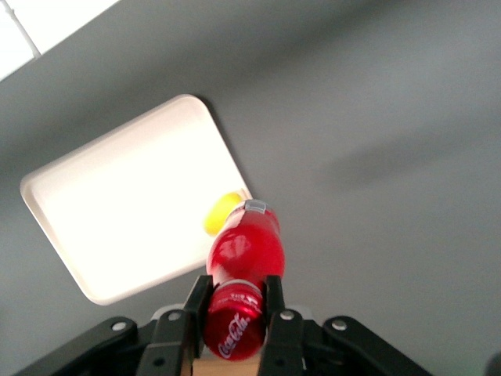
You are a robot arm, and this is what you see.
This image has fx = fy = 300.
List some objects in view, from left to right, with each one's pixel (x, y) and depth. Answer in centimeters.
white tray: [124, 211], 50.5 cm
yellow object: [215, 219], 47.5 cm

